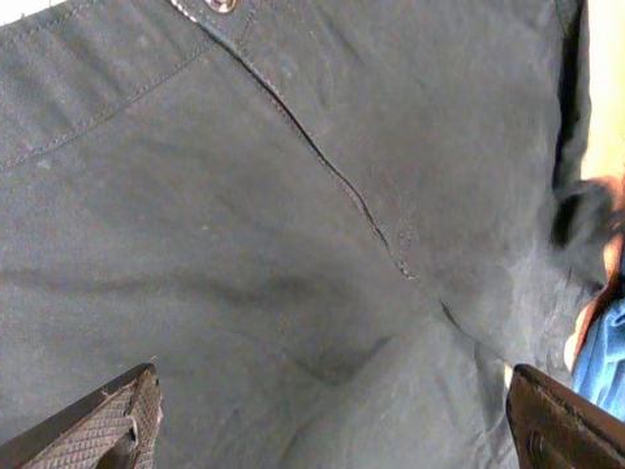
What is the distance between the camera and pixel (255, 309)? Answer: about 21.8 centimeters
What's the 3D distance pixel (255, 309) to pixel (383, 250)? Answer: about 9.2 centimeters
What's the depth of pixel (12, 173) in this frame? Answer: about 15.2 centimeters
